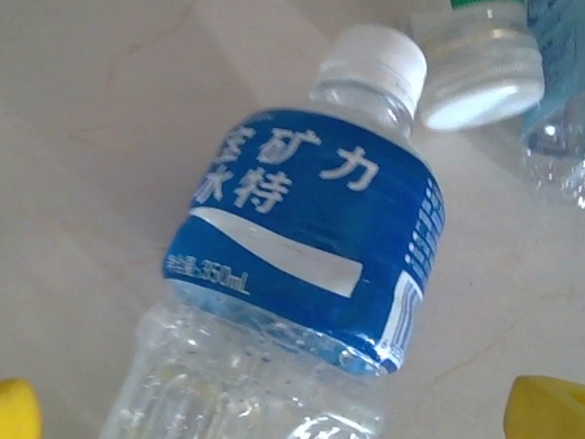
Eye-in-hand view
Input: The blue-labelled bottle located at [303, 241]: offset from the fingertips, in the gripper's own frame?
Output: 0.6 centimetres to the right; 2.2 centimetres up; 2.2 centimetres forward.
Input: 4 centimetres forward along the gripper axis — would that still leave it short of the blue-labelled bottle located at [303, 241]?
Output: No.
